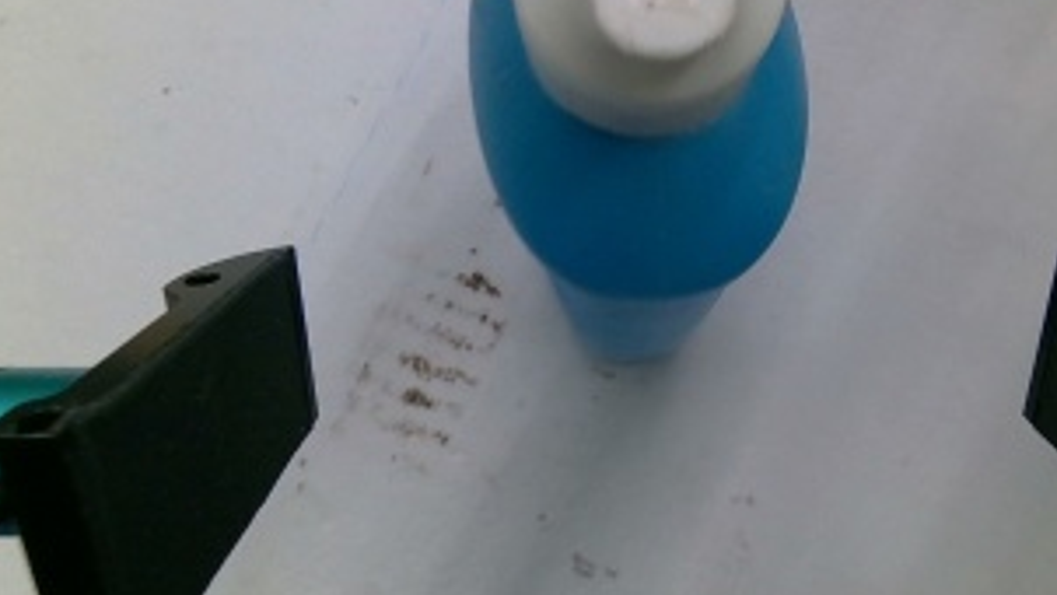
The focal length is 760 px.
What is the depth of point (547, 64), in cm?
8.8
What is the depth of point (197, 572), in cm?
7.4
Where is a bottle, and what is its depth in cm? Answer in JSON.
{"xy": [635, 54], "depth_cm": 7.8}
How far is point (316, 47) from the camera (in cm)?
28.7
